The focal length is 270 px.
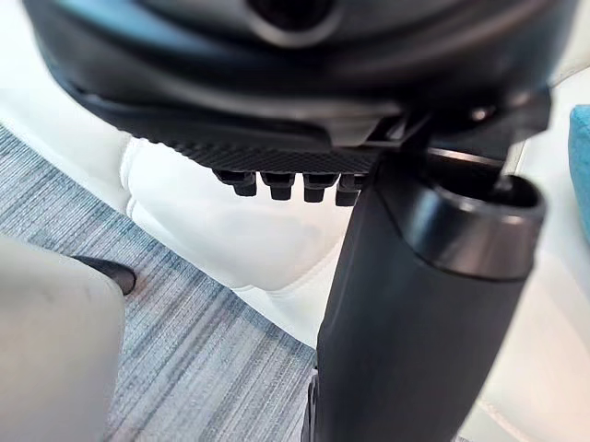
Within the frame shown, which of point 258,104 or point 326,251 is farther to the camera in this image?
point 326,251

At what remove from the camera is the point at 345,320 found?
64 millimetres

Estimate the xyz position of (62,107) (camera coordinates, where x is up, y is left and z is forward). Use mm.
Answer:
(110, 210, 233)

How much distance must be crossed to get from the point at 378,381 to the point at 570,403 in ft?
1.345

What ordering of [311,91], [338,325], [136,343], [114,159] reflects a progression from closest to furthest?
[311,91], [338,325], [114,159], [136,343]

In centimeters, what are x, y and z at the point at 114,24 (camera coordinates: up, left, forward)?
(2.9, 2.7, 3.7)

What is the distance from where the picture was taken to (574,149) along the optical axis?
11.29 inches

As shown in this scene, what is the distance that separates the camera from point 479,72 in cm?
4.1

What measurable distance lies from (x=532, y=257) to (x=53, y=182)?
740 millimetres

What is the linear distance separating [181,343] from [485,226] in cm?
66.4

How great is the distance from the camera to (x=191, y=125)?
0.051 meters

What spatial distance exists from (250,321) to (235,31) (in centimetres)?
67.4

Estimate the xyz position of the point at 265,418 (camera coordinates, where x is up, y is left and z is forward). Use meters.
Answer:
(-0.430, 0.099, 0.645)

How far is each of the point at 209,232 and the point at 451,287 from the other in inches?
10.22

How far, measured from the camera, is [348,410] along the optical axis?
0.067 metres

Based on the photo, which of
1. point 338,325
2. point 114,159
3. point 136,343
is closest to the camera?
point 338,325

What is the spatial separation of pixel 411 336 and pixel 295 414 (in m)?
0.755

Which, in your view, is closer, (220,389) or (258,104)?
(258,104)

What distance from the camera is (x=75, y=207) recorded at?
54.8 cm

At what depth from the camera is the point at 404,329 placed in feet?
0.178

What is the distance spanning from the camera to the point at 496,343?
0.177 ft

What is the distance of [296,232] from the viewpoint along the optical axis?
0.950ft
